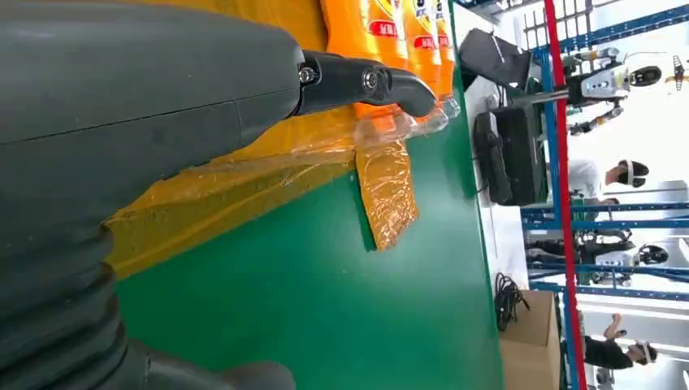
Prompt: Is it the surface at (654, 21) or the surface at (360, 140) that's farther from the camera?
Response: The surface at (654, 21)

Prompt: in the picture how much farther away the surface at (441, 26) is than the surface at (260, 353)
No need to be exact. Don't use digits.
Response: Six inches

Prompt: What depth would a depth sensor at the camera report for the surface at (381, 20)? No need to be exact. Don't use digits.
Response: Thirteen inches

